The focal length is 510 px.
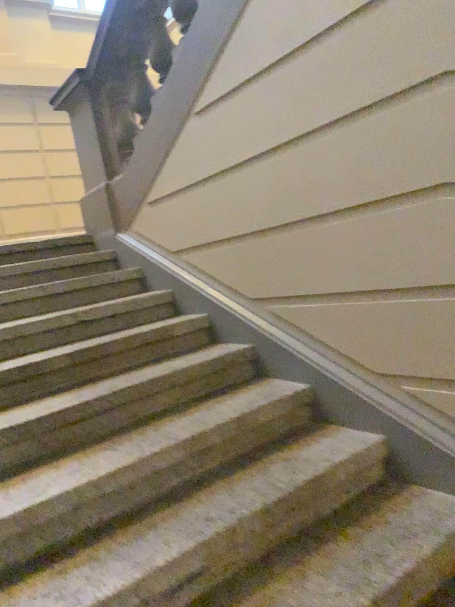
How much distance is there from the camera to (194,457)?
5.59 ft

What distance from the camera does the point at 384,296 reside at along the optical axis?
1750 mm

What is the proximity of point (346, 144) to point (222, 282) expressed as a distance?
3.27 feet

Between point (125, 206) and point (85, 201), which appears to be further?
point (85, 201)

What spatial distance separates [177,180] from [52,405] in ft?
4.54

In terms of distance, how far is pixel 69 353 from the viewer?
2189 mm

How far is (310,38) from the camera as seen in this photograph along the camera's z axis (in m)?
1.79

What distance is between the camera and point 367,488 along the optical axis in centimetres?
172

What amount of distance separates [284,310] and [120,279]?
1212 millimetres

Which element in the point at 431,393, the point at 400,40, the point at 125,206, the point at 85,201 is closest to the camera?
the point at 400,40

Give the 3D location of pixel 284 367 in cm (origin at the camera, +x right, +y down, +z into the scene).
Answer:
(25, 30, 218)

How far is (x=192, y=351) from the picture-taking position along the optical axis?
7.95 feet

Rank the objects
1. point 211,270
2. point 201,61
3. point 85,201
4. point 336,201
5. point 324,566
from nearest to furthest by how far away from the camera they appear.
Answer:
point 324,566 → point 336,201 → point 201,61 → point 211,270 → point 85,201

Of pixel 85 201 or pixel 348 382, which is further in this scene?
pixel 85 201

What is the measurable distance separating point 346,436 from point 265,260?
811 mm

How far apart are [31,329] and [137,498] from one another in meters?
1.16

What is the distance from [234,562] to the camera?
1.39 meters

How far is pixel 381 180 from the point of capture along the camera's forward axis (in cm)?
166

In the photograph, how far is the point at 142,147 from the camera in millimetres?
2967

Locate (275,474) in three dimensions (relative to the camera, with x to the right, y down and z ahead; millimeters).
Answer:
(160, 584, 1668)

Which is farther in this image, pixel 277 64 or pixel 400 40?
pixel 277 64

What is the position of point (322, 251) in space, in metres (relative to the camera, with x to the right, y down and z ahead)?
(0.37, -0.17, 1.94)

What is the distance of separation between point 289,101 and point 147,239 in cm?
144
